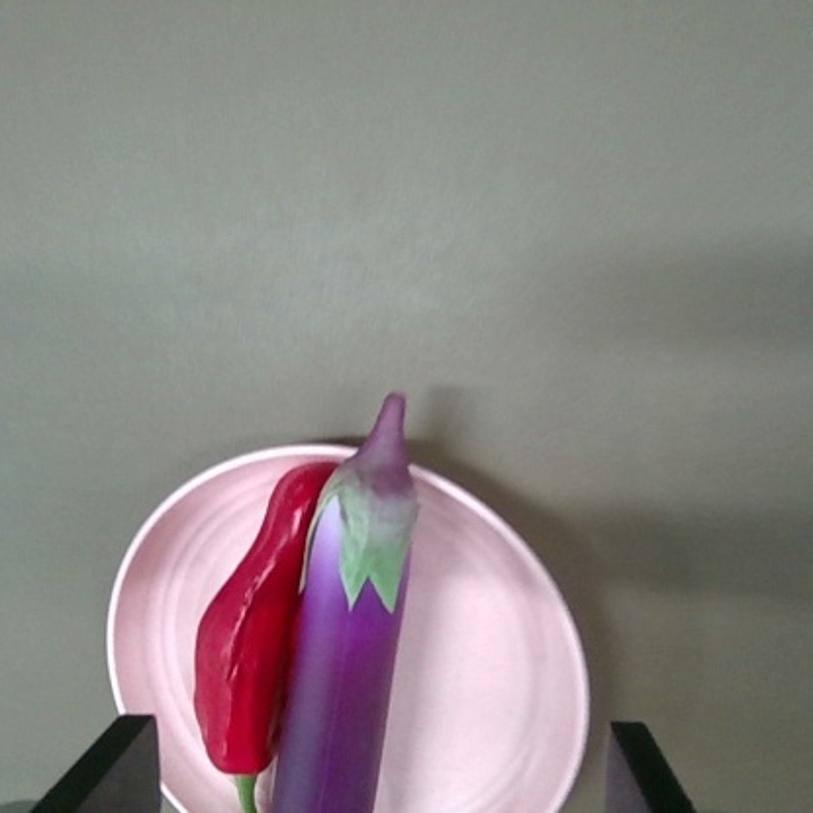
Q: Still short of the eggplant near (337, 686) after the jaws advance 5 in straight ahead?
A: No
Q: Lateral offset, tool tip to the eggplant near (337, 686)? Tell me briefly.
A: Around 0.9 in to the left.
